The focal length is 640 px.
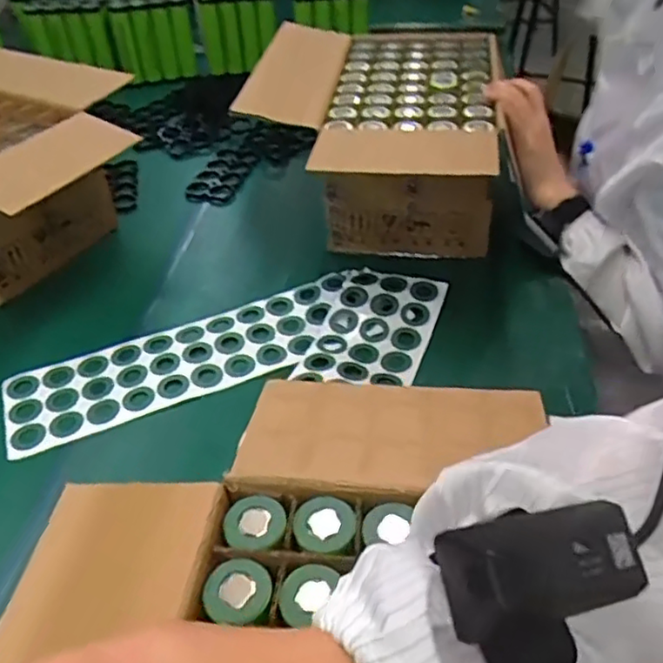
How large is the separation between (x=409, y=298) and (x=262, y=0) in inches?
24.33

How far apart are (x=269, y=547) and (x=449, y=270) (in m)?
0.454

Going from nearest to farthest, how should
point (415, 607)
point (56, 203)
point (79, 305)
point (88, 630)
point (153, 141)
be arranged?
point (415, 607)
point (88, 630)
point (56, 203)
point (79, 305)
point (153, 141)

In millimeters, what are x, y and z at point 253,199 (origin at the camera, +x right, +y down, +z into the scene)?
(-106, -180, 869)

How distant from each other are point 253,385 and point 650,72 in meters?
0.531

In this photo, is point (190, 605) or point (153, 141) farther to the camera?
point (153, 141)

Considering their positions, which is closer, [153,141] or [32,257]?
[32,257]

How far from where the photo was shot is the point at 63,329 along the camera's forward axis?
763 millimetres

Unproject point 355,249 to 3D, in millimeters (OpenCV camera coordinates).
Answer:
(28, -97, 751)

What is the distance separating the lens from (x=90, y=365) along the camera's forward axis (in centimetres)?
63.3

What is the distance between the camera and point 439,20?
1283mm

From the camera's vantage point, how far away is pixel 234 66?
3.637 feet

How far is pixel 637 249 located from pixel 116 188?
25.23 inches

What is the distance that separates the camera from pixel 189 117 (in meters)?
0.976

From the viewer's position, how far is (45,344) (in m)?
0.756

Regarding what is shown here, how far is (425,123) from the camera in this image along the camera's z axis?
2.173ft

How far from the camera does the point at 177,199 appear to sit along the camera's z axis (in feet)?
2.774

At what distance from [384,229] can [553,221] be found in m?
0.186

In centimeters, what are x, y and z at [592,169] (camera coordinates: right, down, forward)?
(29.0, -18.0, 70.8)

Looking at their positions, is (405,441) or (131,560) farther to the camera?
(405,441)

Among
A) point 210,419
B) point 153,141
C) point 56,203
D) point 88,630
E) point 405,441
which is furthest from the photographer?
point 153,141

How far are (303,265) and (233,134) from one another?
0.254 meters

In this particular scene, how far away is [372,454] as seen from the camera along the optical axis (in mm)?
364
